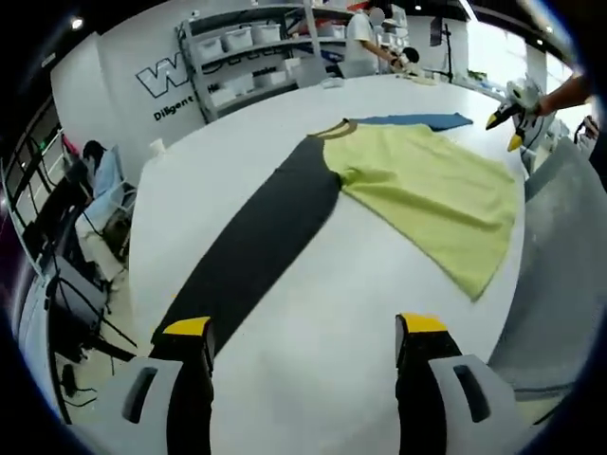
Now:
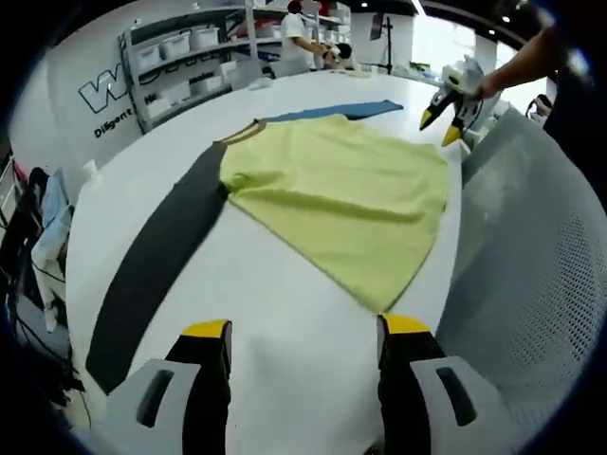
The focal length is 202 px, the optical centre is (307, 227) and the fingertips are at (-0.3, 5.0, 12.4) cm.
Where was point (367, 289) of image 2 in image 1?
[465, 281]
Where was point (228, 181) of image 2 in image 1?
[343, 174]
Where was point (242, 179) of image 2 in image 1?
[355, 174]
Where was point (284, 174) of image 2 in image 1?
[395, 175]
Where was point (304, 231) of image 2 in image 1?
[418, 227]
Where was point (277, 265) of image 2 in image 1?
[392, 256]
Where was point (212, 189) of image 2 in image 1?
[324, 179]
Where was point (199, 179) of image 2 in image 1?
[304, 168]
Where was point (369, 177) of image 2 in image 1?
[459, 187]
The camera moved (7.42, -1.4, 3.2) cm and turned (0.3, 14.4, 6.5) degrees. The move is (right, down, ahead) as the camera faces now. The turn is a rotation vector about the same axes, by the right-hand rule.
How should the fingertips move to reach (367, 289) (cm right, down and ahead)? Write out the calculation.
Same point in image 1: (465, 281)
Lens distortion: too large to triangulate
Depth ≈ 15.6 cm
Right of the camera ≈ 5.0 cm
Down from the camera ≈ 5.1 cm
From the fingertips = (right, down, depth) - fingertips = (5.0, 5.1, 15.6) - (-0.3, 5.0, 12.4) = (5.3, 0.1, 3.2) cm
Between the fingers? no
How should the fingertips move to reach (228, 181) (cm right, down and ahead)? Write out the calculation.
Same point in image 1: (343, 174)
Lens distortion: too large to triangulate
Depth ≈ 24.1 cm
Right of the camera ≈ -10.2 cm
Down from the camera ≈ -5.9 cm
From the fingertips = (right, down, depth) - fingertips = (-10.2, -5.9, 24.1) - (-0.3, 5.0, 12.4) = (-9.9, -10.9, 11.7) cm
Between the fingers? no
